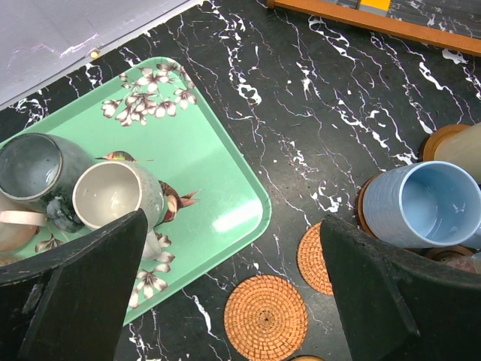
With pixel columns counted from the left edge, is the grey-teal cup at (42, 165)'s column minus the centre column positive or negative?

Negative.

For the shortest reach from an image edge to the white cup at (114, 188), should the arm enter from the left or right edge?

Left.

